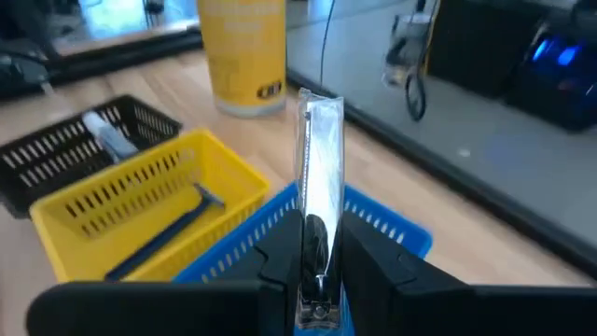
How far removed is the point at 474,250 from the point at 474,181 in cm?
7.8

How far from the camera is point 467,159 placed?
61.96 inches

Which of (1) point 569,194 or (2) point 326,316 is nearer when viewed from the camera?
(2) point 326,316

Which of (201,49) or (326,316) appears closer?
(326,316)

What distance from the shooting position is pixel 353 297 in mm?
86

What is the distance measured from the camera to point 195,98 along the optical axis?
1.506 ft

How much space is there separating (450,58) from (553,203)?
996 mm

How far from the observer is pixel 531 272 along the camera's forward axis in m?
0.259

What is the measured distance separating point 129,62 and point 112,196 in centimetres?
36.3

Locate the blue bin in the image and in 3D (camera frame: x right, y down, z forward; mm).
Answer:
(404, 231), at (81, 45, 225)

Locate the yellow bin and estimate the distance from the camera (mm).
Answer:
(141, 210), 291 mm

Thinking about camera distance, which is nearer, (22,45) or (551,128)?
(22,45)

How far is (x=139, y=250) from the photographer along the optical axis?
25.7cm

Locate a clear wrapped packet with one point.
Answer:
[319,177]

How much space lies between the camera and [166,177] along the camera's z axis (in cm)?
29.9

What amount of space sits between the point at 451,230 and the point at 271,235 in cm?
26.3

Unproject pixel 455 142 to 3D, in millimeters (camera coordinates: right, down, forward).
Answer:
(890, -157, 1681)

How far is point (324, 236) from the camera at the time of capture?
9.0 centimetres

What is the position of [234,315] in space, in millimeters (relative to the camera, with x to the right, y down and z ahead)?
(-7, 16, 34)

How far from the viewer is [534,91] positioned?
1661 millimetres
